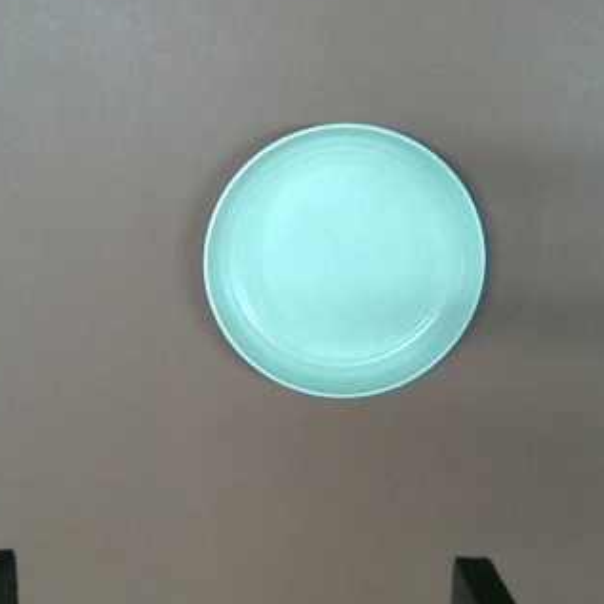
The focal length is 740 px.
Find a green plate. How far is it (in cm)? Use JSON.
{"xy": [343, 265], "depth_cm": 55.0}
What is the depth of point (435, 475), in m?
0.601
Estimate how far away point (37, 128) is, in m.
0.533
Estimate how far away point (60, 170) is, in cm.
54.1
